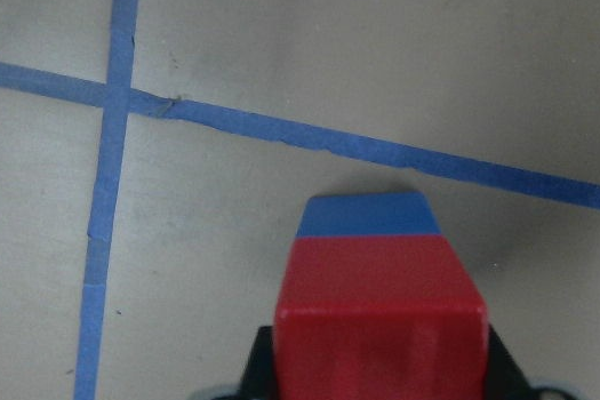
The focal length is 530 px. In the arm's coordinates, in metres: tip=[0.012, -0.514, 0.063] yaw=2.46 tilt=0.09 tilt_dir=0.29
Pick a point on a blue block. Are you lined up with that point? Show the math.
Blue block: at (367, 215)
Where the gripper would land: (374, 356)
Gap right in the picture: about -0.001 m
Gap up in the picture: about 0.035 m
Picture right, in the arm's axes = (cos(yaw), sin(yaw)) = (cos(2.46), sin(2.46)) = (-0.777, 0.630)
Picture up, in the arm's axes = (-sin(yaw), cos(yaw)) = (-0.630, -0.777)
Move = gap right * picture right + gap up * picture up = -0.001 * (-0.777, 0.630) + 0.035 * (-0.630, -0.777) = (-0.021, -0.028) m
Goal = tip + move = (0.012, -0.514) + (-0.021, -0.028) = (-0.009, -0.542) m
Distance to move = sqrt((-0.021)^2 + (-0.028)^2) = 0.035 m
Lined up (within 0.02 m)? 0.035 >= 0.02, so no
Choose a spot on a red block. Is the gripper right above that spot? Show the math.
Red block: at (384, 327)
Where the gripper would land: (374, 356)
Gap right in the picture: about 0.002 m
Gap up in the picture: about 0.028 m
Picture right, in the arm's axes = (cos(yaw), sin(yaw)) = (cos(2.46), sin(2.46)) = (-0.777, 0.630)
Picture up, in the arm's axes = (-sin(yaw), cos(yaw)) = (-0.630, -0.777)
Move = gap right * picture right + gap up * picture up = 0.002 * (-0.777, 0.630) + 0.028 * (-0.630, -0.777) = (-0.019, -0.020) m
Goal = tip + move = (0.012, -0.514) + (-0.019, -0.020) = (-0.007, -0.534) m
Distance to move = sqrt((-0.019)^2 + (-0.020)^2) = 0.028 m
Lined up (within 0.02 m)? 0.028 >= 0.02, so no
